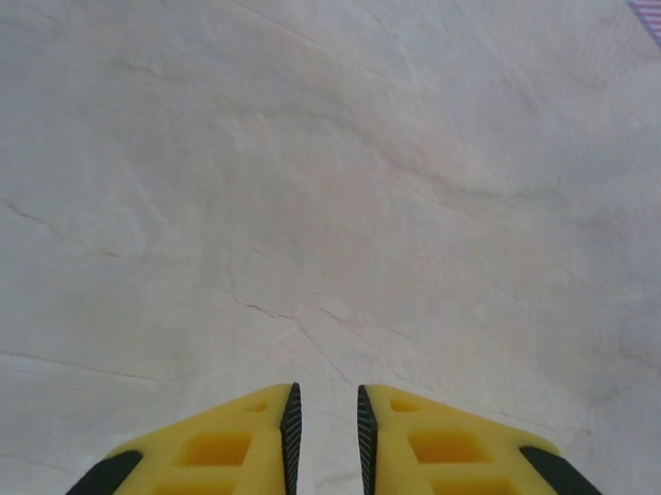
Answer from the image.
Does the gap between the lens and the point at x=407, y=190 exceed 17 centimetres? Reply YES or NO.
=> YES.
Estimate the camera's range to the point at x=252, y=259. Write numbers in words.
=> Twenty-one centimetres.
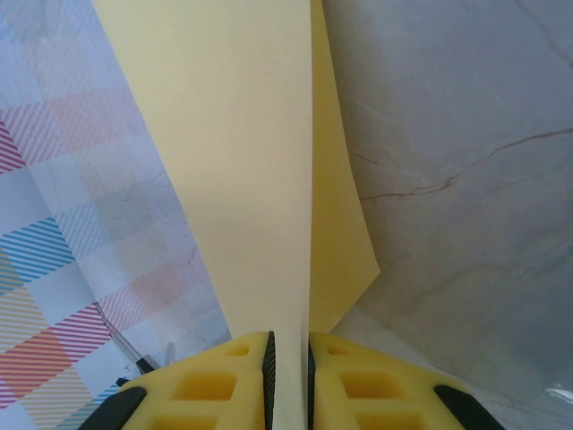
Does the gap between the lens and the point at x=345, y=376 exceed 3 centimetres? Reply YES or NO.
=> YES.
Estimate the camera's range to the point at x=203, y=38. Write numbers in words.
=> Ten centimetres.
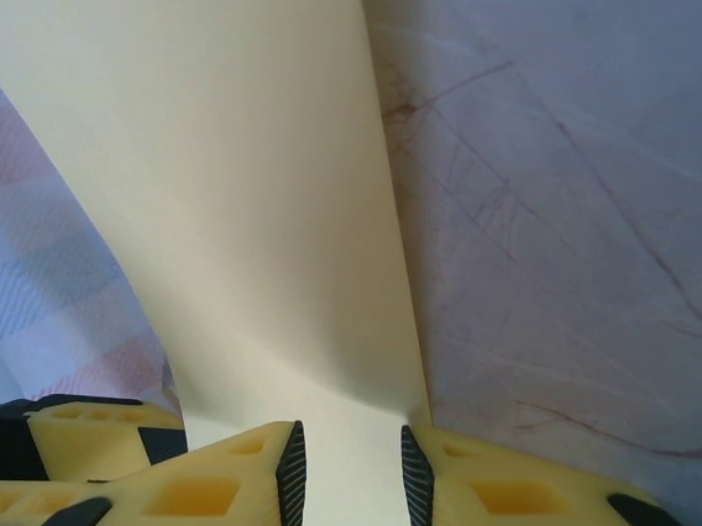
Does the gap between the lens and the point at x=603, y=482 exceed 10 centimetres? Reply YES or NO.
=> NO.
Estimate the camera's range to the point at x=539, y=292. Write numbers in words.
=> Six centimetres.
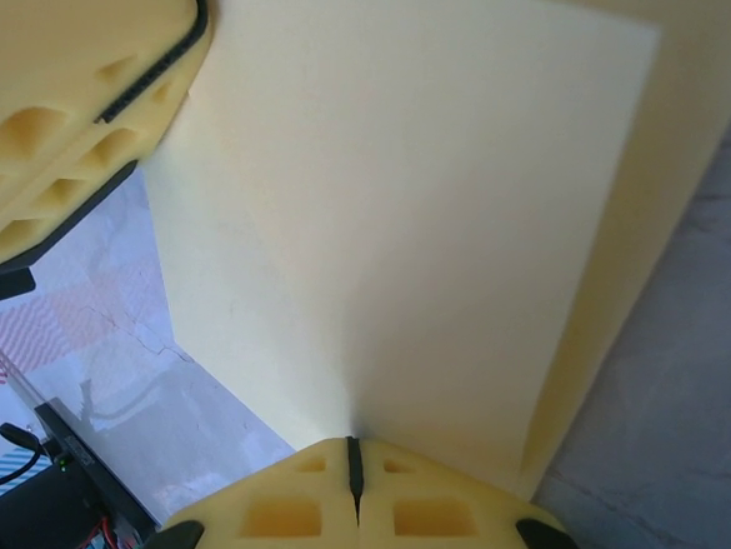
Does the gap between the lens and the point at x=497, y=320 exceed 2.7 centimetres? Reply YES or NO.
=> YES.
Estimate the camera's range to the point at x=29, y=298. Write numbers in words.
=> Twenty-seven centimetres.
